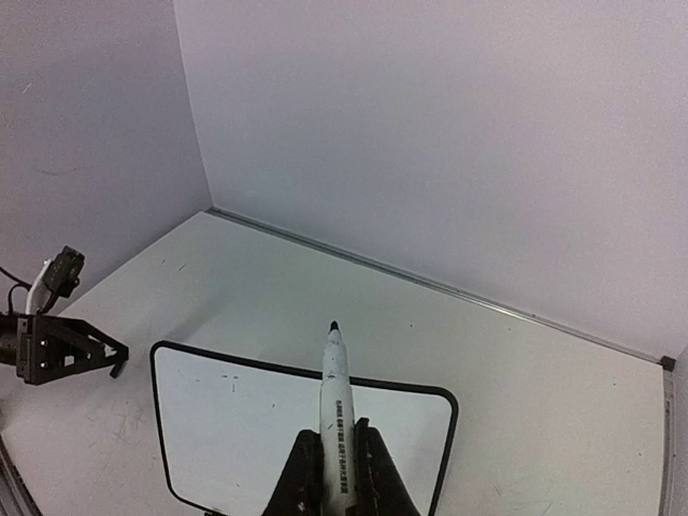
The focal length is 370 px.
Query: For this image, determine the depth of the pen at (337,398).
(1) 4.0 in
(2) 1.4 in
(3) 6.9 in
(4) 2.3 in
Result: 1
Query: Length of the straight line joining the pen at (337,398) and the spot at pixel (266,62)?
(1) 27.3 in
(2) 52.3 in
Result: 1
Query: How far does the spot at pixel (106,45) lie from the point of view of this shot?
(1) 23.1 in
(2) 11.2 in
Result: 1
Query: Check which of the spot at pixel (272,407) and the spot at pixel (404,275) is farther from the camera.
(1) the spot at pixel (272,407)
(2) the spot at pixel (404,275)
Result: 2
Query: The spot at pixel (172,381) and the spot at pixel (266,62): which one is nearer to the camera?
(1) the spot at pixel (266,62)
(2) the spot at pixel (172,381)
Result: 2
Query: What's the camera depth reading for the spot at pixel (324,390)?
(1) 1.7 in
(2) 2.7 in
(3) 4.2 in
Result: 3
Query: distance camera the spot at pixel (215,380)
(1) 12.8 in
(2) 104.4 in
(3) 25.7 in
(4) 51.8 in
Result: 1
